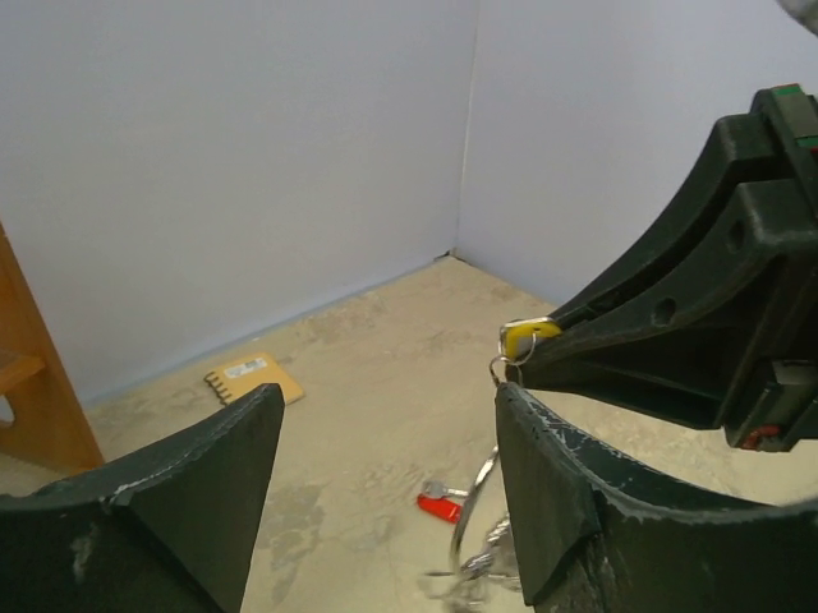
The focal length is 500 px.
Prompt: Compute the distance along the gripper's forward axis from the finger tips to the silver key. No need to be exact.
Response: 122 millimetres

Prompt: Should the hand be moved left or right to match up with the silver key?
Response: right

